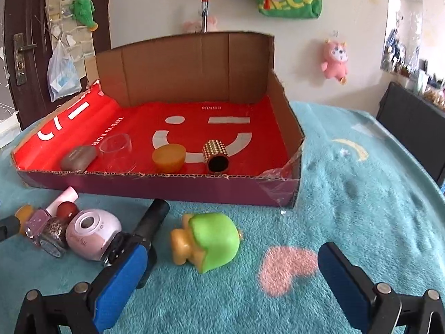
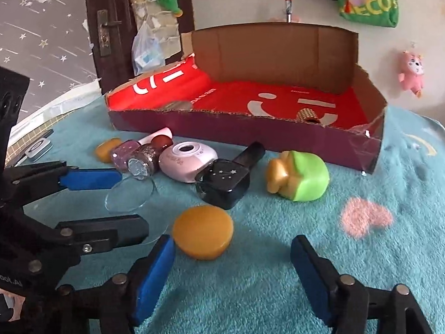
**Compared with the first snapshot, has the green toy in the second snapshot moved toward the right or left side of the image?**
right

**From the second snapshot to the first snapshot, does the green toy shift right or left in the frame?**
left

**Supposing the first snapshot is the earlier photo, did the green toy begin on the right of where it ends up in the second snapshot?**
no

